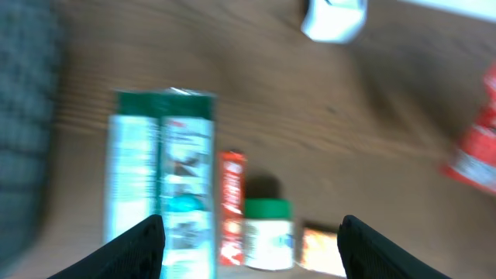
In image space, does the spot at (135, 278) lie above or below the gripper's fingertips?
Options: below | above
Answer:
below
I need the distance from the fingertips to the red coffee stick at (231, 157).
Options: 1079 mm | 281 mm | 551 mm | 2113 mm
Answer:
281 mm
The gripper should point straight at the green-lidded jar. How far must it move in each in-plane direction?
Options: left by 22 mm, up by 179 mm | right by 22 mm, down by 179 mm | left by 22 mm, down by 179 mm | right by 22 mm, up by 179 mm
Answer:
right by 22 mm, down by 179 mm
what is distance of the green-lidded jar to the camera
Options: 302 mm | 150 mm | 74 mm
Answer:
302 mm
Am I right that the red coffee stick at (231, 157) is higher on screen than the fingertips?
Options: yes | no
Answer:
yes
